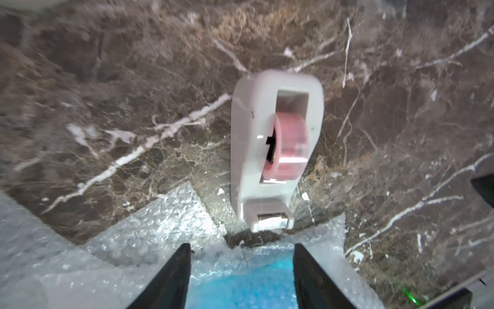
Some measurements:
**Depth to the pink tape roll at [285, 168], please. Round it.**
About 12 cm from the camera.

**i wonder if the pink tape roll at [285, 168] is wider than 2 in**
No.

